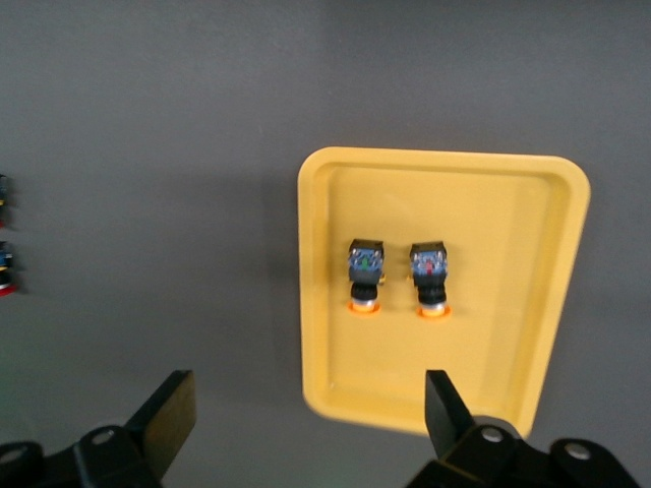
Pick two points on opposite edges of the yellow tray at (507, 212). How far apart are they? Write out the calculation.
Real size ≈ 26.5 cm
Edges: (300, 286), (563, 298)
Size in pixels = √((563 - 300)² + (298 - 286)²) = 263 px
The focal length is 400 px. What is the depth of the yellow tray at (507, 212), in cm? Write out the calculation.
Depth = focal length · real size / size in pixels = 400 · 26.5 / 263 = 40.3 cm
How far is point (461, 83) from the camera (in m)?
0.358
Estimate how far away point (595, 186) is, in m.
0.363
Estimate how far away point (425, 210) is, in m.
0.404
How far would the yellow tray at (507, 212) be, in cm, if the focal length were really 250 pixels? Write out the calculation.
Depth = focal length · real size / size in pixels = 250 · 26.5 / 263 = 25.2 cm
